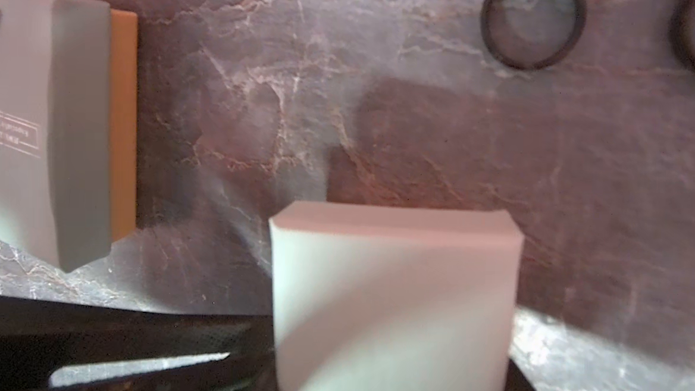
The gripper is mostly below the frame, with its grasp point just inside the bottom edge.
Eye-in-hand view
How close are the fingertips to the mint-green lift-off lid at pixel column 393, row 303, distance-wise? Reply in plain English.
The Euclidean distance from the gripper fingertips to the mint-green lift-off lid at pixel column 393, row 303 is 28 millimetres.
